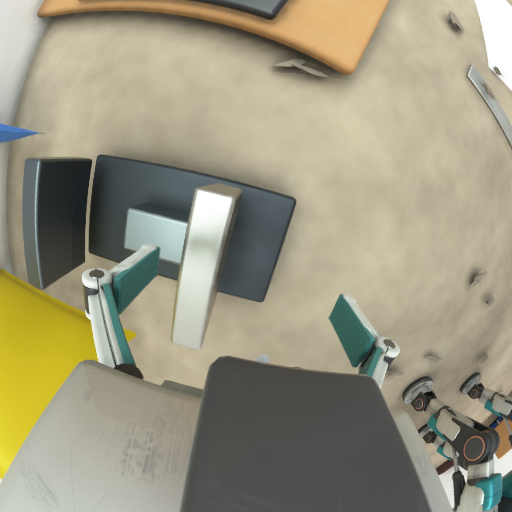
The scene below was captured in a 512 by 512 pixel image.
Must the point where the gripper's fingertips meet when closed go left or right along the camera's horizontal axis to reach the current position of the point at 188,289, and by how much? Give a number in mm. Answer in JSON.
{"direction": "left", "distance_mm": 47}

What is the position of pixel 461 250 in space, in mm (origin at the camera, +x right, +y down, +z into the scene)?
(399, -11, 332)

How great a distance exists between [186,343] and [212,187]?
0.135 metres

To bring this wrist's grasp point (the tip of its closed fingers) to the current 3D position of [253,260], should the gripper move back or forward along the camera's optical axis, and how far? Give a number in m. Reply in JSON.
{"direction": "forward", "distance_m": 0.126}

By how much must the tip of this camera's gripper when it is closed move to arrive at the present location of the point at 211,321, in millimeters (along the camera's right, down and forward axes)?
(-69, 86, 203)

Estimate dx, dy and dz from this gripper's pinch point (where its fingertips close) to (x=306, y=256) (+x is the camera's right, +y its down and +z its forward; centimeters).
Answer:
(7.9, -2.2, 16.4)

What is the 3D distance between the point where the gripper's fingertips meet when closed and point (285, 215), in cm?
13.5

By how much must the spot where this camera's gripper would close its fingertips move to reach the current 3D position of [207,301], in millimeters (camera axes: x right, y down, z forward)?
(-33, 13, 7)

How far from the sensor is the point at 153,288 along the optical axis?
0.354m

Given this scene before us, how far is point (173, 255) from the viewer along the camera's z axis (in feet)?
0.795

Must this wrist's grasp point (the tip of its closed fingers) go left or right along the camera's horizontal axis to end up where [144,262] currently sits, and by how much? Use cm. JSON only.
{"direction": "left", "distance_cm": 6.6}

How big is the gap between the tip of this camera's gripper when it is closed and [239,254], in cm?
12.7

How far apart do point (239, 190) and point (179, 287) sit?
104 mm

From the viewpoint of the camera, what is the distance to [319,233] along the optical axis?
324 mm

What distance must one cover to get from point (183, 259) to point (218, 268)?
0.027m

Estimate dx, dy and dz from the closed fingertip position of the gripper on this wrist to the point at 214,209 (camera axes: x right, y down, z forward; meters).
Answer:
(-0.023, -0.054, -0.017)

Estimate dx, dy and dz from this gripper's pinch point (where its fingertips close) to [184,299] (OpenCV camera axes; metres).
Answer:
(-0.052, 0.012, 0.007)

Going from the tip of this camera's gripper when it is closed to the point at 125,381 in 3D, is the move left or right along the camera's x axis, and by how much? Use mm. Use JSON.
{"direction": "left", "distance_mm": 24}

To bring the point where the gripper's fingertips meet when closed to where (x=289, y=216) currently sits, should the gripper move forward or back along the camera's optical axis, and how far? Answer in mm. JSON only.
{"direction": "forward", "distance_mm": 108}

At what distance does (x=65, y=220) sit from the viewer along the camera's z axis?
0.201 metres
